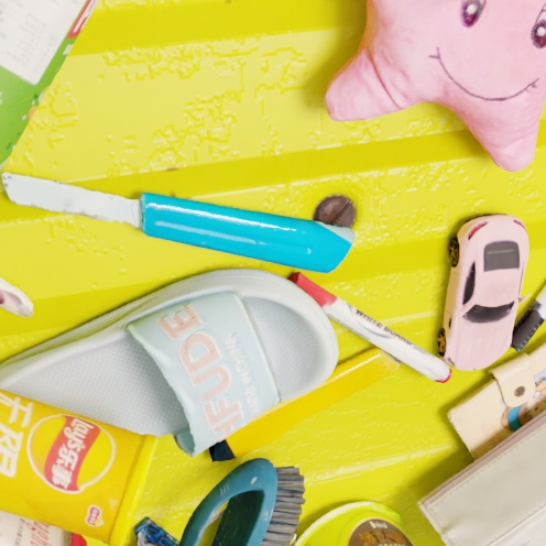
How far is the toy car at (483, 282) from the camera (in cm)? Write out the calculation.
Opposite edges: (493, 214), (473, 370)
Real size across the line of sight ≈ 11.2 cm
Size in pixels = √((493 − 473)² + (370 − 214)²) = 157 px
Focal length ≈ 1010 px
Distance = focal length × real size / size in pixels = 1010 × 11.2 / 157 = 72.1 cm
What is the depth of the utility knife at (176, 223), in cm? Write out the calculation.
Opposite edges: (7, 196), (349, 252)
Real size across the line of sight ≈ 21.5 cm
Size in pixels = √((349 − 7)² + (252 − 196)²) = 347 px
Distance = focal length × real size / size in pixels = 1010 × 21.5 / 347 = 62.6 cm
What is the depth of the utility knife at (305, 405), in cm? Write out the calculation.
Opposite edges: (211, 456), (389, 355)
Real size across the line of sight ≈ 14.7 cm
Size in pixels = √((389 − 211)² + (456 − 355)²) = 205 px
Distance = focal length × real size / size in pixels = 1010 × 14.7 / 205 = 72.4 cm
